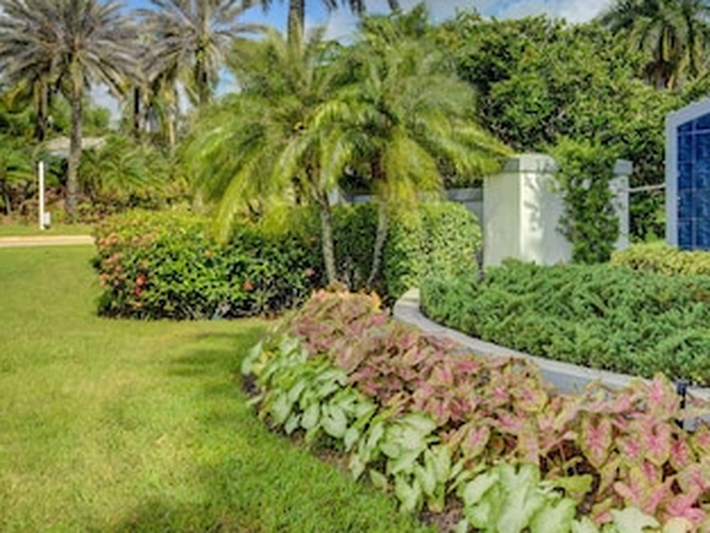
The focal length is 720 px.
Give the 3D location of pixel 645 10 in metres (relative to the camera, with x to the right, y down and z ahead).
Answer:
(12.58, -11.16, 29.01)

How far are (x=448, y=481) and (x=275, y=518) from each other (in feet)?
2.47

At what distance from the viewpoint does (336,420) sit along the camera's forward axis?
3.99 meters

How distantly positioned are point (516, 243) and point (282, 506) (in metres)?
7.60

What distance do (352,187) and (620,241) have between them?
4285mm

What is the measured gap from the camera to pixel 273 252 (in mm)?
9451

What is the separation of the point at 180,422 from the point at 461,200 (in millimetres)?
7714

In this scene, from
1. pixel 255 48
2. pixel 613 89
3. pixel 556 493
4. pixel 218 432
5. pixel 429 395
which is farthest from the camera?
pixel 613 89

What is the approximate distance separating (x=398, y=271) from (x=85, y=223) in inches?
991

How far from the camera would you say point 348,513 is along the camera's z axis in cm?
327

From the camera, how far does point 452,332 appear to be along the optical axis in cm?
544

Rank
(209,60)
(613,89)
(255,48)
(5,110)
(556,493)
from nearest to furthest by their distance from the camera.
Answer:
(556,493) < (255,48) < (613,89) < (209,60) < (5,110)

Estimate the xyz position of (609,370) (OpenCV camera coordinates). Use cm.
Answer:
(149, 61, 409)

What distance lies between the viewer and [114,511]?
3533mm

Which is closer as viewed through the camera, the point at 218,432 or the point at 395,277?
the point at 218,432

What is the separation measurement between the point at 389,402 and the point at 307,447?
60 centimetres

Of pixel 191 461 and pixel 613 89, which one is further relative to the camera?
pixel 613 89

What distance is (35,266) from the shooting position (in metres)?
15.8

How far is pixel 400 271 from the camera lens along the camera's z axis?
30.9 ft

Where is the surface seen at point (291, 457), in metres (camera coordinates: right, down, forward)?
(-0.31, 1.01, 4.07)

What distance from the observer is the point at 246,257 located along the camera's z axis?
30.7 ft

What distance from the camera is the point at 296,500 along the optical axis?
347cm

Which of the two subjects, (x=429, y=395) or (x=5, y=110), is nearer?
(x=429, y=395)
